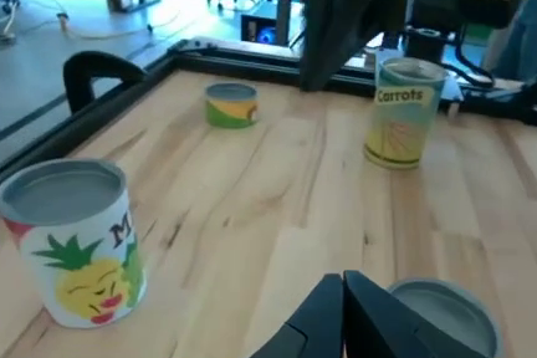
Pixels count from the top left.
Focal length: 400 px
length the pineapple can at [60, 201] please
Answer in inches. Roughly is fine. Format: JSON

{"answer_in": 4}

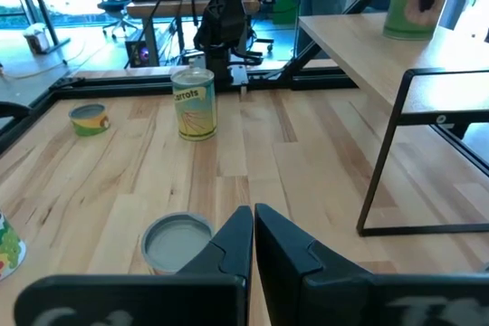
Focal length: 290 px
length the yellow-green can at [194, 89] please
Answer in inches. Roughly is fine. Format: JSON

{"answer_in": 4}

